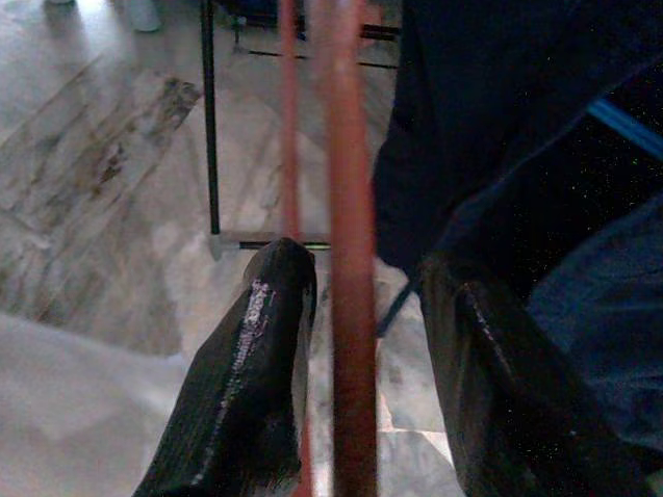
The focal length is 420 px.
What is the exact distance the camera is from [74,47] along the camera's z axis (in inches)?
40.20

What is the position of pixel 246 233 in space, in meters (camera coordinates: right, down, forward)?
(-0.171, -0.030, 0.847)

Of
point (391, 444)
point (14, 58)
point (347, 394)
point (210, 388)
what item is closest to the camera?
point (210, 388)

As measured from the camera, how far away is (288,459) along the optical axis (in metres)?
0.06

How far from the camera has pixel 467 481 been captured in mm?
69

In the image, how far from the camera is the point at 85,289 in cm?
74.1

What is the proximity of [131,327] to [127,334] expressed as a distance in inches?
0.54

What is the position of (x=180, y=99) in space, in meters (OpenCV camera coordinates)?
(-0.361, -0.358, 1.002)

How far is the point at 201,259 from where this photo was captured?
2.664 ft

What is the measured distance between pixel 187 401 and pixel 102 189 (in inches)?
35.94

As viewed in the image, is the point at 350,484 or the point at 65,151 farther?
the point at 65,151

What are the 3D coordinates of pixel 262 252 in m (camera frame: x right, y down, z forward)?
(-0.014, 0.001, 0.087)

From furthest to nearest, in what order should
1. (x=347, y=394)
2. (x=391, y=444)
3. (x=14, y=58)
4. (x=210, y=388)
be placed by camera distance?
1. (x=14, y=58)
2. (x=391, y=444)
3. (x=347, y=394)
4. (x=210, y=388)

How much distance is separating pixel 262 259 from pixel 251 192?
850 millimetres

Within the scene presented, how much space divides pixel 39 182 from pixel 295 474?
0.97m

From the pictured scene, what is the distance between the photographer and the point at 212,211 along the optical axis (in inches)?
29.51

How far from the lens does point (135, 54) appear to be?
1.05m

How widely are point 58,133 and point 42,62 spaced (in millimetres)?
228

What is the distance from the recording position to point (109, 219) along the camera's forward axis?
81.7 centimetres

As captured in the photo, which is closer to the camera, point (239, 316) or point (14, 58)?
point (239, 316)

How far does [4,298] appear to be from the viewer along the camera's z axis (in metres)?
0.71

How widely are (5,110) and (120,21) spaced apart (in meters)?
0.40

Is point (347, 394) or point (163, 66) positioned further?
point (163, 66)
